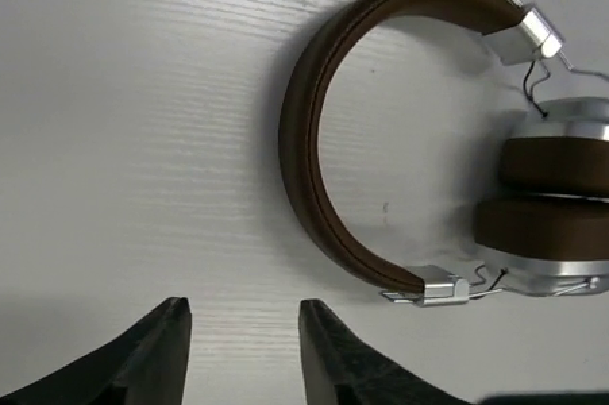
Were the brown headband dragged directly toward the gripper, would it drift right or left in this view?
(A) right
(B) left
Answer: (B) left
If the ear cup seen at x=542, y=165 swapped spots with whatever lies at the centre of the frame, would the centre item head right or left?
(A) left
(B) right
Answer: (B) right
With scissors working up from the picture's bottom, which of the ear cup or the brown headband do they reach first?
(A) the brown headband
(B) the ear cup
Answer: (B) the ear cup
